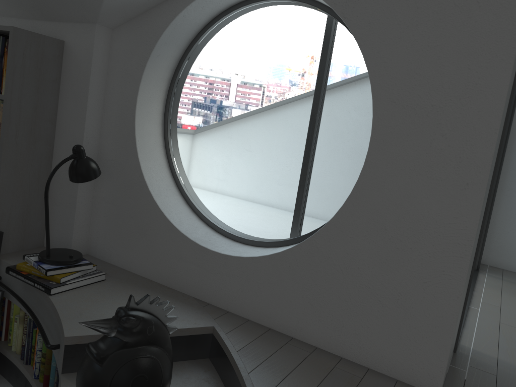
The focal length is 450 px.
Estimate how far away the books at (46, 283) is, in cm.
253.8
